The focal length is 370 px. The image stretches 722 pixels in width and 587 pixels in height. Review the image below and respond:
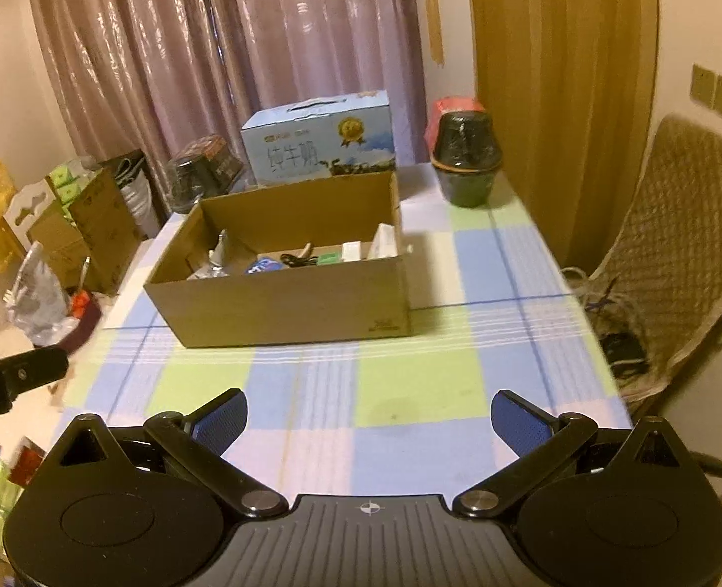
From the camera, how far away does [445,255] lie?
1.898 ft

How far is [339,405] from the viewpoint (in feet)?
1.36

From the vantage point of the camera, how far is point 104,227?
1.17 meters

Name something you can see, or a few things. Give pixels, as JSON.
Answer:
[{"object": "padded chair", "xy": [690, 258]}]

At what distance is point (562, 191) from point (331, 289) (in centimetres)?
76.9

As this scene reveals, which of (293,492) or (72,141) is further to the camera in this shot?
(72,141)

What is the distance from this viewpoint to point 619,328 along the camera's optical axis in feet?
2.48

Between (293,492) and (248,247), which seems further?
(248,247)

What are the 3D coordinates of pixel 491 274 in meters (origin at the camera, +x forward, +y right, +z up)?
(0.534, 0.196, 0.029)

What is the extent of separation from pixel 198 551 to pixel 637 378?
3.094 ft

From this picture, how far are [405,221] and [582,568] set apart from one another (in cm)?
65.2

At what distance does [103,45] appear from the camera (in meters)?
1.11

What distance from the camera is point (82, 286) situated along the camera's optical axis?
1065 millimetres

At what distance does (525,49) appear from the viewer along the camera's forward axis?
62.0 cm

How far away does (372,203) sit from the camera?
57.3 cm

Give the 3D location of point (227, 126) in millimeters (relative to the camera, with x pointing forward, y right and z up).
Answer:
(1475, -602, 749)

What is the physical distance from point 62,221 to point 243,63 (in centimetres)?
96.1

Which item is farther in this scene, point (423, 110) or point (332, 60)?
point (423, 110)
